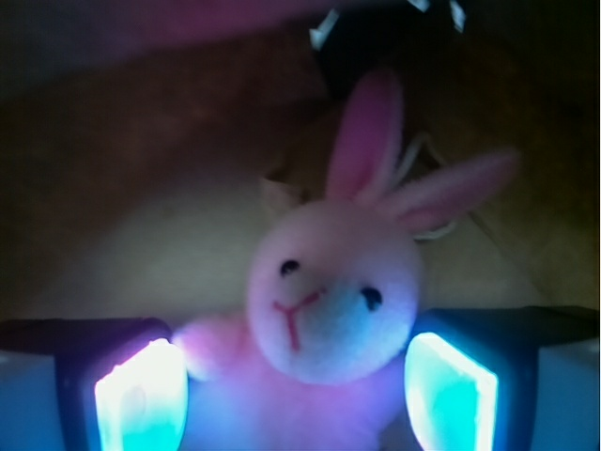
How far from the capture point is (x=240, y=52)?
92 millimetres

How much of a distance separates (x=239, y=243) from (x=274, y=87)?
1.91 inches

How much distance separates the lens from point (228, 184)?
9.5 centimetres

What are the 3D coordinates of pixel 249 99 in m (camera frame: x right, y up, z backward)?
(-0.011, 0.040, -0.094)

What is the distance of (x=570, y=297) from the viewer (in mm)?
85

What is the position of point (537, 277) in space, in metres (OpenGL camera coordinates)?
(0.076, -0.014, -0.088)

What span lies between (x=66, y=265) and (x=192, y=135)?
0.190 feet

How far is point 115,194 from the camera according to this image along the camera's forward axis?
0.096 meters

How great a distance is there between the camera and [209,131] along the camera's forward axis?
95 millimetres

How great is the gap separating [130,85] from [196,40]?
0.025m

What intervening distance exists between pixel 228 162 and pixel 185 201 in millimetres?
18

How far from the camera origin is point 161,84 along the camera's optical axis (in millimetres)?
94

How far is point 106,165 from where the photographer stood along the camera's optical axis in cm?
9.6

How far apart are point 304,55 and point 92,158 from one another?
0.073 meters

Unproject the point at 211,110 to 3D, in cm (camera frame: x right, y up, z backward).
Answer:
(-2.3, 3.7, -9.4)

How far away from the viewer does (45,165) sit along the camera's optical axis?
9.5 centimetres

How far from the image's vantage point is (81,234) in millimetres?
96
